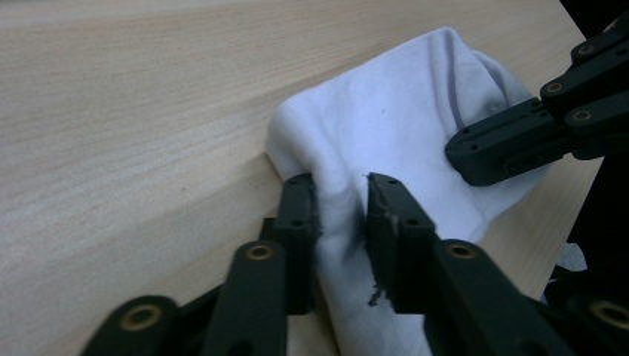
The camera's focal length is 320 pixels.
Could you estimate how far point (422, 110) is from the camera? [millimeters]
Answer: Point (422, 110) sits about 132 mm away.
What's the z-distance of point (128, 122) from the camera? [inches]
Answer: Estimated at 3.7 in.
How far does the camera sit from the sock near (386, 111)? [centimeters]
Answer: Roughly 11.9 cm from the viewpoint.
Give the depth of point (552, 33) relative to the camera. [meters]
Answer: Point (552, 33) sits about 0.335 m away.
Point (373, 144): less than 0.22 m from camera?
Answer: yes
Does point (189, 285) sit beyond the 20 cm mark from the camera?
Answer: no
